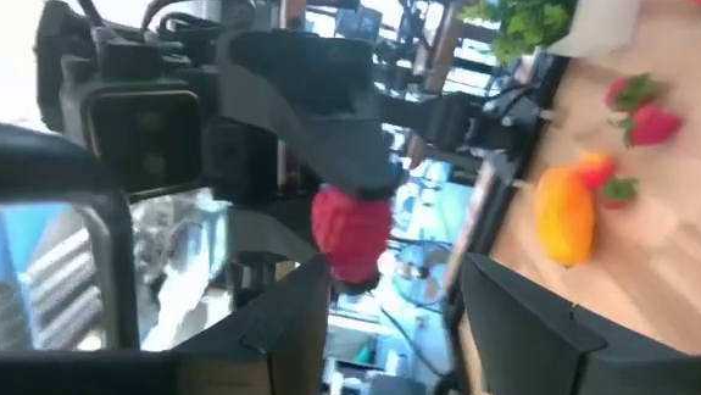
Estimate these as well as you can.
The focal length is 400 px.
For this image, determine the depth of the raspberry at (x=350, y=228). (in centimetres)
10.2
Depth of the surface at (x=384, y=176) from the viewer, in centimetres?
10.4
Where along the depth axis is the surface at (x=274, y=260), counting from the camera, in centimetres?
17.7
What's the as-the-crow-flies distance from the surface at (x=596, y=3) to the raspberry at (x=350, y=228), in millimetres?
423
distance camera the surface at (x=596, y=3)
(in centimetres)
38.1
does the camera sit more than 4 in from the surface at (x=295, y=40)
yep
